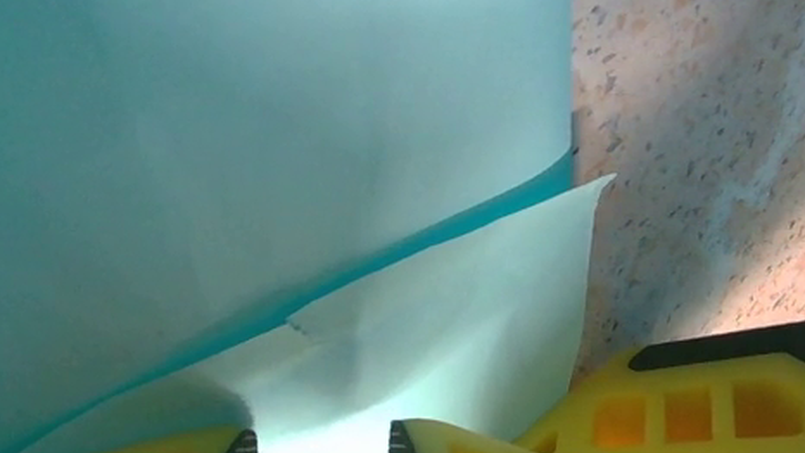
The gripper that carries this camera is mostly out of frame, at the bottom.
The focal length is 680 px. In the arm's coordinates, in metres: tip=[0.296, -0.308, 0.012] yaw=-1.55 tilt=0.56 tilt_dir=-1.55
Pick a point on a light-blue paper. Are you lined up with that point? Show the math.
Light-blue paper: at (128, 68)
Spot straight below the gripper: (300, 432)
Gap right in the picture ≈ -0.017 m
Gap up in the picture ≈ 0.055 m
Picture right, in the arm's axes = (cos(yaw), sin(yaw)) = (cos(-1.55), sin(-1.55)) = (0.021, -1.000)
Picture up, in the arm's axes = (-sin(yaw), cos(yaw)) = (1.000, 0.021)
Move = gap right × picture right + gap up × picture up = -0.017 × (0.021, -1.000) + 0.055 × (1.000, 0.021) = (0.055, 0.018) m
New position = tip + move = (0.296, -0.308) + (0.055, 0.018) = (0.351, -0.290) m
Distance to move = √(0.055² + 0.018²) = 0.058 m
Lined up (within 0.02 m)? 0.058 ≥ 0.02, so no
